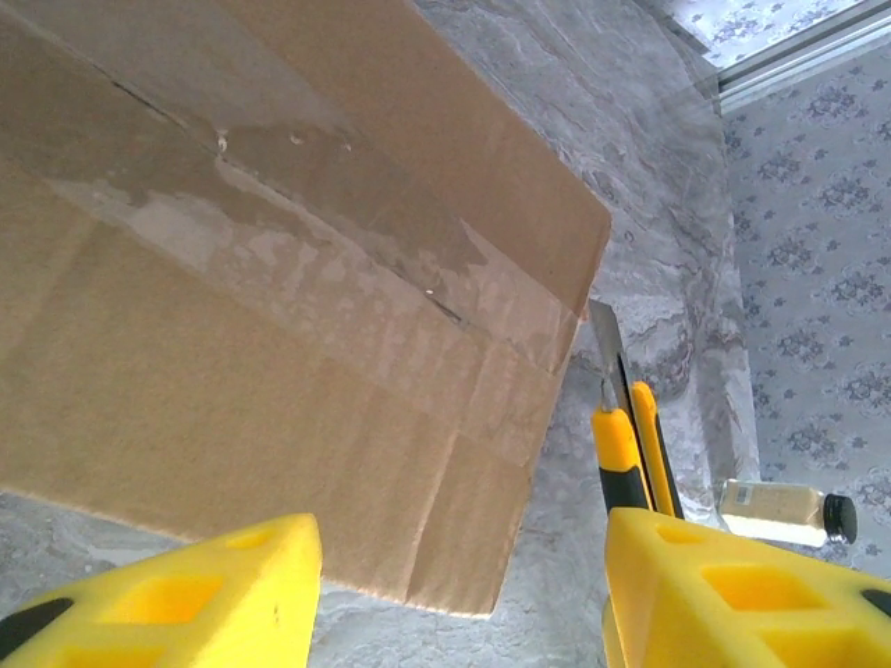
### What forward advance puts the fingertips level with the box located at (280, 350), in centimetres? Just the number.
2.6

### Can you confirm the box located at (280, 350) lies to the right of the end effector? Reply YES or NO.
NO.

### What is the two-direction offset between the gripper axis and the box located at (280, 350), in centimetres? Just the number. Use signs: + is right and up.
[-3.5, 2.3]

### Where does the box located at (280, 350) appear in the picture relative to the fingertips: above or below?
Above.

